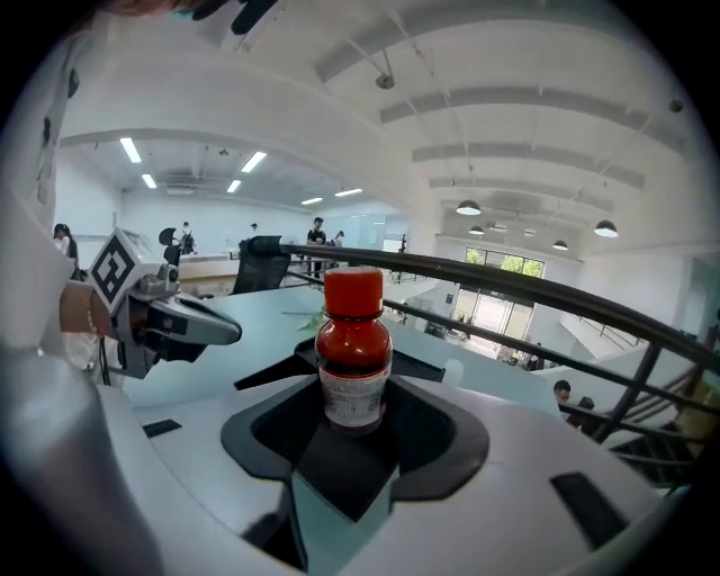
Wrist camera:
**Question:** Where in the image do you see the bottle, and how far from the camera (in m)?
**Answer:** (353, 351), 0.08 meters

